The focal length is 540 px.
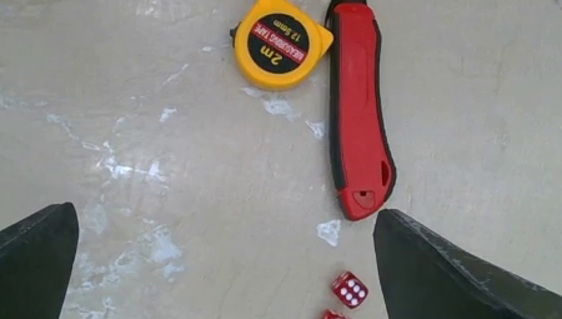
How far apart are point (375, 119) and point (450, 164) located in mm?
67

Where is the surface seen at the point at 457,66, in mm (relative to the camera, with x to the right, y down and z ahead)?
(123, -65, 380)

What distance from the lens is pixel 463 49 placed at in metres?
0.381

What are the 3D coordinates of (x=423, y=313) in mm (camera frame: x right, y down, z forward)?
(28, 30, 111)

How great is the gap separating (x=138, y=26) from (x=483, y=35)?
24.2 cm

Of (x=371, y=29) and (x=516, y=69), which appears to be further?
(x=516, y=69)

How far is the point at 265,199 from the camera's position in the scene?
364 millimetres

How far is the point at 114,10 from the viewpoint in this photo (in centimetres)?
35.8

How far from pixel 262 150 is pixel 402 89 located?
0.106 m

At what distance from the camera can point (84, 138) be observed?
354mm

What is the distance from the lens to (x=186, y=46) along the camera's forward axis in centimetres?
36.2

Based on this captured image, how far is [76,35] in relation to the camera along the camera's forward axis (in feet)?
1.166

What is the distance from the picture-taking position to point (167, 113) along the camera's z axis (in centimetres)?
36.0

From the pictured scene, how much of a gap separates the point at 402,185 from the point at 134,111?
0.189m

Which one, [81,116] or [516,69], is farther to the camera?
[516,69]

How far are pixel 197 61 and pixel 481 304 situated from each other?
0.998 ft

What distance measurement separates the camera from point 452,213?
376 mm

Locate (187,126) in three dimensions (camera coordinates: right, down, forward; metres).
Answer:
(-0.063, -0.022, 0.361)

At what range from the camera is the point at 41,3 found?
0.354m

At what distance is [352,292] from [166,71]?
19.0cm
